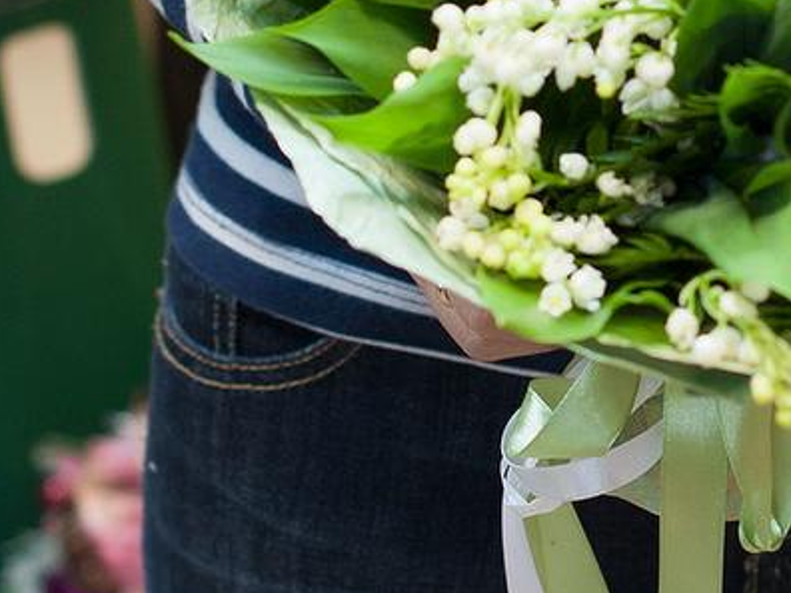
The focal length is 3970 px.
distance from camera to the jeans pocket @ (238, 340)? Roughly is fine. about 50 inches
